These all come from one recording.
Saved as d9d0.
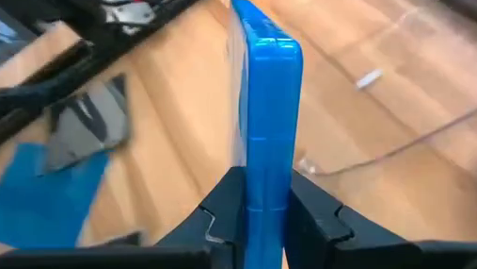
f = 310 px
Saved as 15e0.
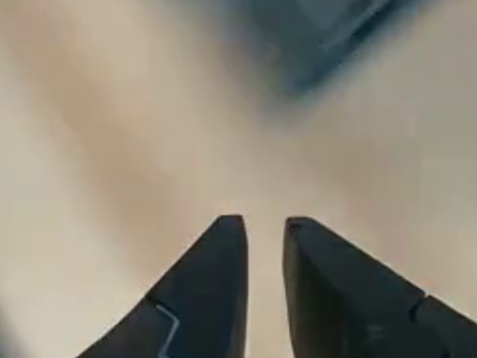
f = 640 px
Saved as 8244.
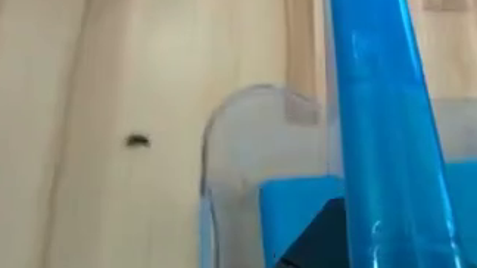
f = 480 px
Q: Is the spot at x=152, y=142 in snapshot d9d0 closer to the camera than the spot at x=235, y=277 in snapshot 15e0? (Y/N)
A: N
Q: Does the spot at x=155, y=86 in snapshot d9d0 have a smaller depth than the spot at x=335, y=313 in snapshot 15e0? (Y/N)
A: N
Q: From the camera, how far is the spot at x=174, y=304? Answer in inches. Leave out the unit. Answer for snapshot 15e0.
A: 2.9
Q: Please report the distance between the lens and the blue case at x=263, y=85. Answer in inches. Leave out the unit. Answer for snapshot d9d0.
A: 3.0
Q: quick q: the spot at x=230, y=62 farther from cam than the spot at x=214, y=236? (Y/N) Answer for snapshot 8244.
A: Y
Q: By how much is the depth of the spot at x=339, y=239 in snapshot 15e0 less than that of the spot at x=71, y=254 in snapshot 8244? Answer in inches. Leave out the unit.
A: 8.3
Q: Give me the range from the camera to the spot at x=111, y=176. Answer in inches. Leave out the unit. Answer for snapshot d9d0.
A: 15.7
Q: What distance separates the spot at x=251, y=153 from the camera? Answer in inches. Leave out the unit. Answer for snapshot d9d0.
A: 3.3
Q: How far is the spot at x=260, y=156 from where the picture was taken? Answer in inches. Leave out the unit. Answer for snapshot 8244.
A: 13.1
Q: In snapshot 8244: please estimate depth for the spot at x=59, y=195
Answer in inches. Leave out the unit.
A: 12.6
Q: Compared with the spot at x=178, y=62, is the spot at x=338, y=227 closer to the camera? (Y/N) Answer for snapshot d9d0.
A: Y
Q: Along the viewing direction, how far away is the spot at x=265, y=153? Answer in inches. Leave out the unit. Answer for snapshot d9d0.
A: 3.3
